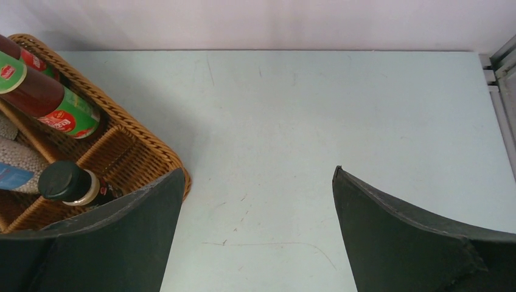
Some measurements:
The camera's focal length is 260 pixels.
Question: Would a 9 in advance of the TCP along its approach vector fall short of the brown basket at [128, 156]? Answer in JSON.
Answer: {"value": false}

Question: I need to know whether the sauce bottle at [38, 95] is less than 7.9 in from the hand's fingertips. Answer in JSON.
Answer: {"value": false}

Question: How far apart sideways are the gripper tips and the brown basket, and in what direction? Measure in inches. Answer in JSON. Count right as positive.
Answer: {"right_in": -7.5}

